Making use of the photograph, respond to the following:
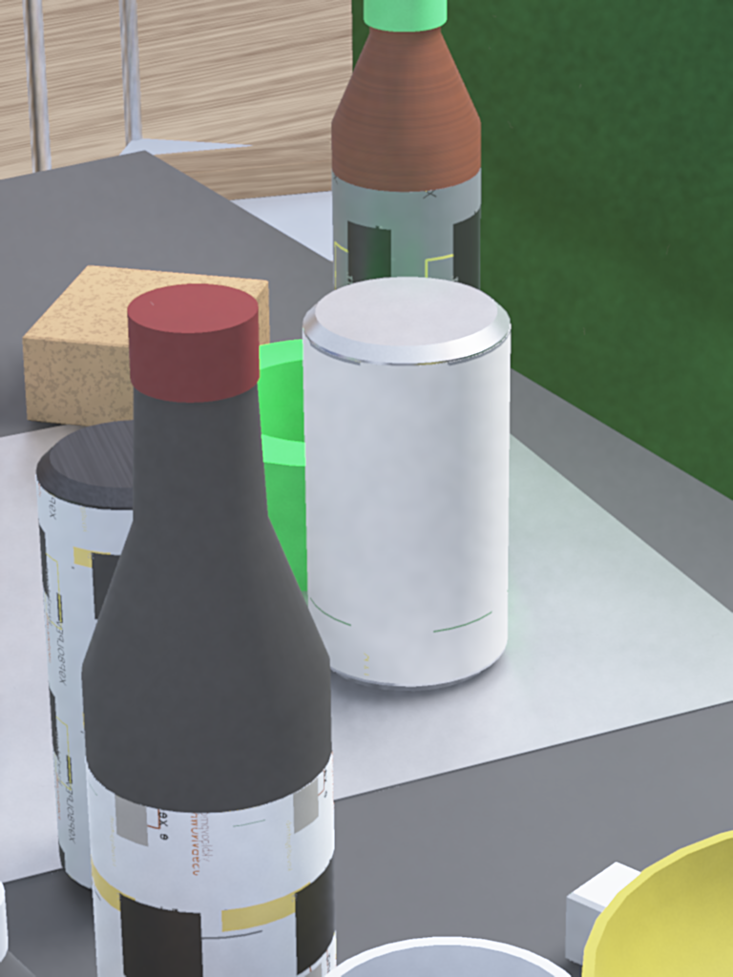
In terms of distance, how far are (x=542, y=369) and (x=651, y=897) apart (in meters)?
0.660

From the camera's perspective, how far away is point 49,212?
1.433 m

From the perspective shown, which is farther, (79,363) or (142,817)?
(79,363)

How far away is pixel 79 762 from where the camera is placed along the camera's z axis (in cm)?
89.1

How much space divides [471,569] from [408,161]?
0.201 m

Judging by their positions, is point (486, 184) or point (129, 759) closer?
point (129, 759)

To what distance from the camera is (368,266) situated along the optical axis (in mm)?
1166

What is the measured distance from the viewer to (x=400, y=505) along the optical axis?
989 mm

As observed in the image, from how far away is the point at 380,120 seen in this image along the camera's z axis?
114.3cm

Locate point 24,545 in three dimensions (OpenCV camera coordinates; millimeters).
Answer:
(-122, 20, 1122)

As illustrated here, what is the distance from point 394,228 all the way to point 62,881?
1.081 feet

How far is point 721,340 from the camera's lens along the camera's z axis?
1.350 m

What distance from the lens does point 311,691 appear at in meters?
0.740

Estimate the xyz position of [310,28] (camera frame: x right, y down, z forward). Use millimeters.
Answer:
(-73, -600, 4083)

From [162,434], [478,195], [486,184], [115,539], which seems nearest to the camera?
[162,434]

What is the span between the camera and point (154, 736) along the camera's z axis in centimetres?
73.0

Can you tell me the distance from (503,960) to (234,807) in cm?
7.2
